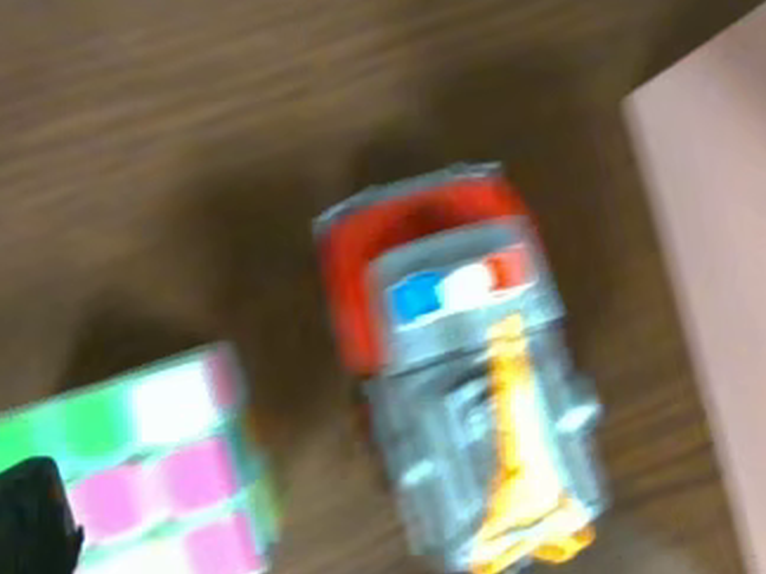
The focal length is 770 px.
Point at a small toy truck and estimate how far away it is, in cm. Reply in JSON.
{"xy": [483, 412], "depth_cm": 17.8}
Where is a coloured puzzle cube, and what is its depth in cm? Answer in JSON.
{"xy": [143, 435], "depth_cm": 18.4}
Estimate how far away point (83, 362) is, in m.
0.24
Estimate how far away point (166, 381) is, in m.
0.18
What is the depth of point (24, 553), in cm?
8.5
